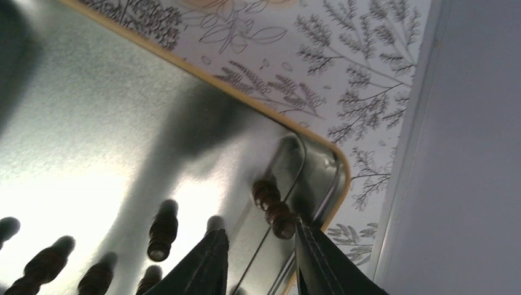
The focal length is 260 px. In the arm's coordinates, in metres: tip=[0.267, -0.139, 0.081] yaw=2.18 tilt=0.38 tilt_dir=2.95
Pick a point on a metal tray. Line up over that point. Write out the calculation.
Metal tray: at (131, 134)
Going straight down, the gripper lands at: (236, 186)
Gap right in the picture ≈ -0.056 m
Gap up in the picture ≈ 0.034 m
Picture right, in the arm's axes = (cos(yaw), sin(yaw)) = (cos(2.18), sin(2.18)) = (-0.572, 0.820)
Picture up, in the arm's axes = (-sin(yaw), cos(yaw)) = (-0.820, -0.572)
Move = gap right × picture right + gap up × picture up = -0.056 × (-0.572, 0.820) + 0.034 × (-0.820, -0.572) = (0.004, -0.065) m
New position = tip + move = (0.267, -0.139) + (0.004, -0.065) = (0.271, -0.204) m
Length of the move = √(0.004² + (-0.065)²) = 0.065 m
Lined up already (within 0.02 m)? 0.065 ≥ 0.02, so no
